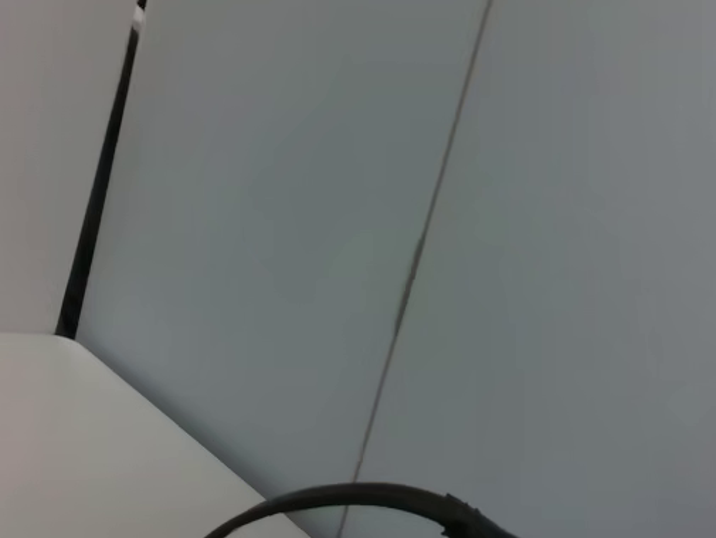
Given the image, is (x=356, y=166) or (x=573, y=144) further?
(x=356, y=166)

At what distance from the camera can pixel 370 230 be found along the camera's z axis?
544 mm

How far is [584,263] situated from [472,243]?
72 millimetres

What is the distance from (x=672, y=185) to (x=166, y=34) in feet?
1.55

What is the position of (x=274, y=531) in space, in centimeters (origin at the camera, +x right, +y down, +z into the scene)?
(-5.2, 16.4, 54.2)

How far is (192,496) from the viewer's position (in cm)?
55.7

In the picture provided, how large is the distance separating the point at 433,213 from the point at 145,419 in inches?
11.56

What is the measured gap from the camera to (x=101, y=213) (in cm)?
78.8

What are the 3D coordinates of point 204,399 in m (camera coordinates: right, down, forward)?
(-0.116, 0.099, 0.654)

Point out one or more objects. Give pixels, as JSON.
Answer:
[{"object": "handle", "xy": [362, 498]}]

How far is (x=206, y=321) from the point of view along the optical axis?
0.66m

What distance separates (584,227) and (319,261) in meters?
0.20

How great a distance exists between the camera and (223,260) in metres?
0.65

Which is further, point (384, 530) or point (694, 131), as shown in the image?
point (384, 530)

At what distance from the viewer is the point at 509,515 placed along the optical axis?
45.8cm

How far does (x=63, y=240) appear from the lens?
0.77 meters

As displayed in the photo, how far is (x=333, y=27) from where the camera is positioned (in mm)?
580

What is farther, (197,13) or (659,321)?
(197,13)
